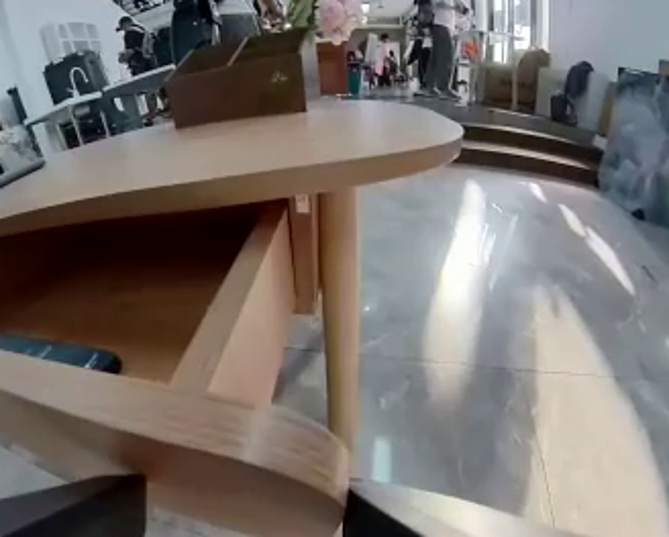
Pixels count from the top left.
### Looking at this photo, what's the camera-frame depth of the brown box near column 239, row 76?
Around 35.3 cm.

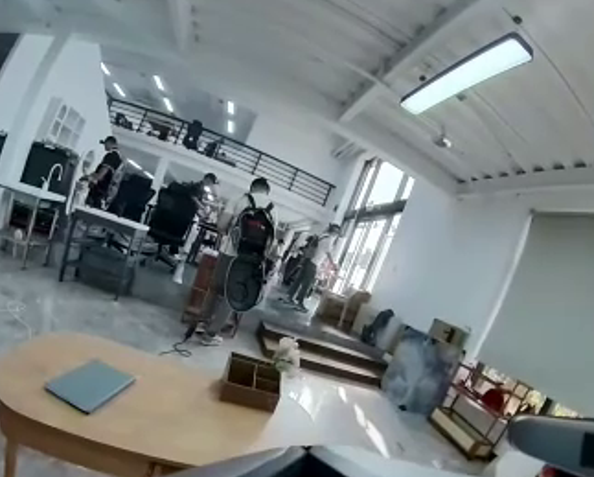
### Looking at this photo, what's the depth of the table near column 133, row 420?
Around 50.5 cm.

